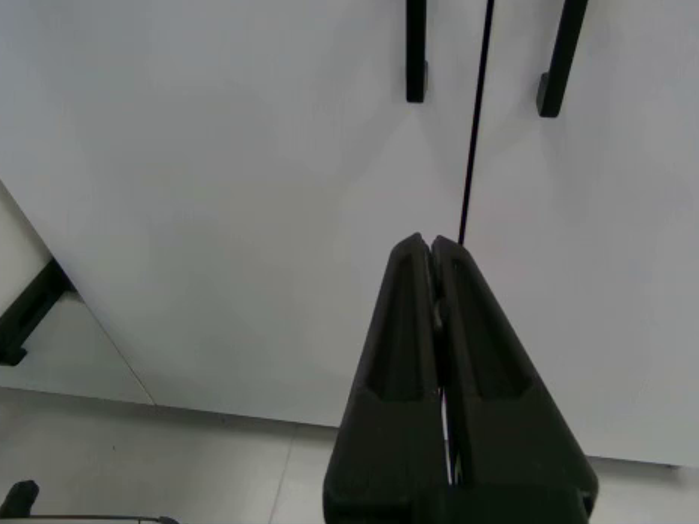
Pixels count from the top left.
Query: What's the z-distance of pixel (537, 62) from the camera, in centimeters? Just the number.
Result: 25.6
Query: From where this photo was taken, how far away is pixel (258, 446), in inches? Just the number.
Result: 29.1
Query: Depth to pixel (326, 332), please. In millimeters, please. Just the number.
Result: 492
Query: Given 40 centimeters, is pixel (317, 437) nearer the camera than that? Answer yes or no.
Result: No.
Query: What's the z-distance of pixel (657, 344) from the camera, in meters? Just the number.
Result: 0.415
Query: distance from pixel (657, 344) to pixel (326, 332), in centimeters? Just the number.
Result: 30.9
